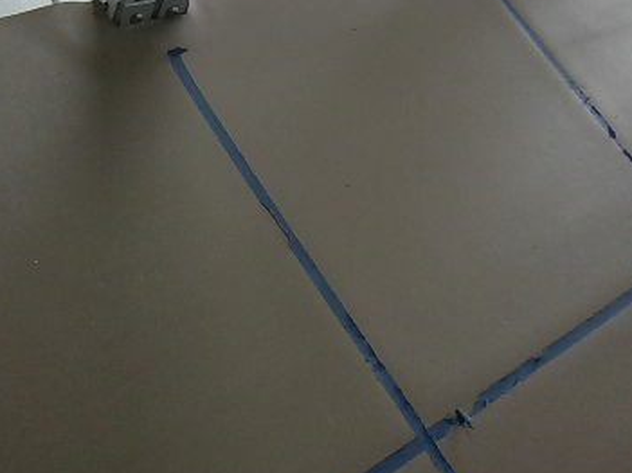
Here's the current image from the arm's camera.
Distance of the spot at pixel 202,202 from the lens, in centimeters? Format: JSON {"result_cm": 57.9}
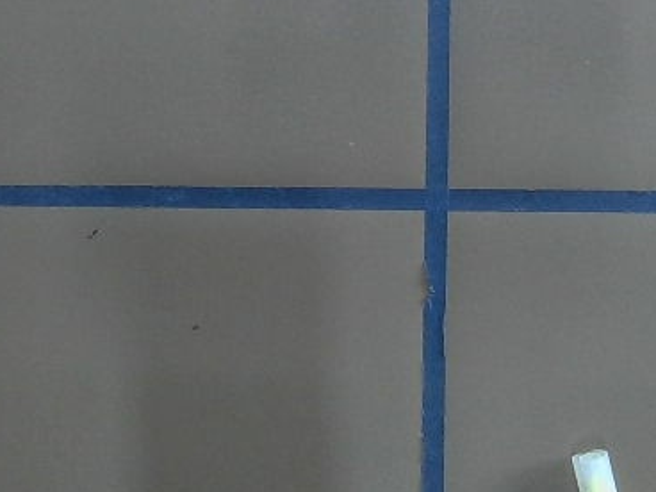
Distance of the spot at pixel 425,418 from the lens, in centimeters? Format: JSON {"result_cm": 37.7}
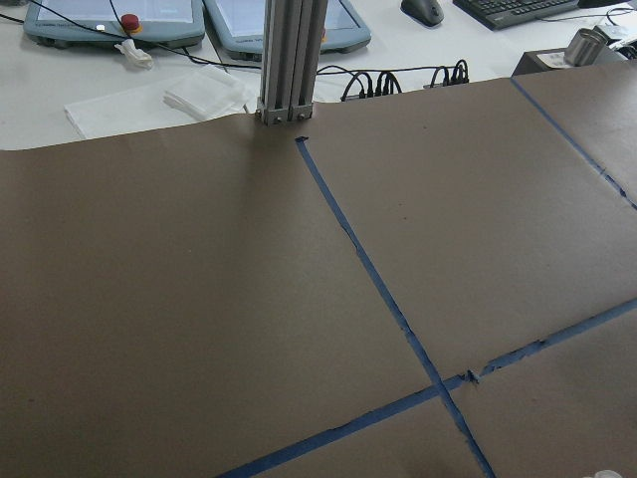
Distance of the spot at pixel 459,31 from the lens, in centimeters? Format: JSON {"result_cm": 104.0}
